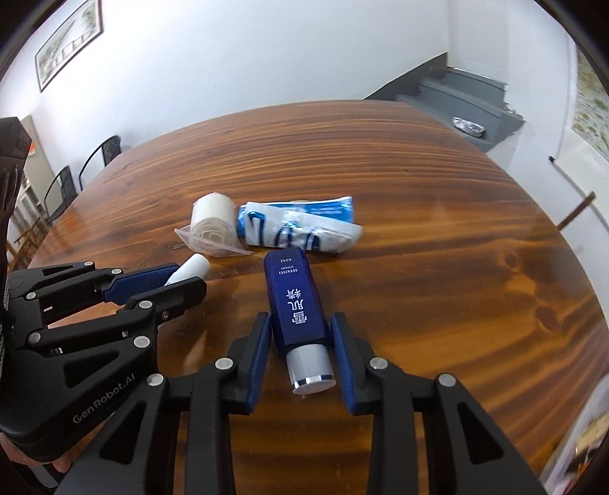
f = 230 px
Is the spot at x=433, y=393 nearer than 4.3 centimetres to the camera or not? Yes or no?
No.
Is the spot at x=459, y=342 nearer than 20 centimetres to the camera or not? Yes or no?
Yes.
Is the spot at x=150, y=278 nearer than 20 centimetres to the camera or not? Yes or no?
Yes.
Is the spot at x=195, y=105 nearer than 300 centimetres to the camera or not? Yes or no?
Yes.
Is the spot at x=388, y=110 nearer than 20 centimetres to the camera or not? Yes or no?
No.
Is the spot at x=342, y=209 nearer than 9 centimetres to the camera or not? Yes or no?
No.
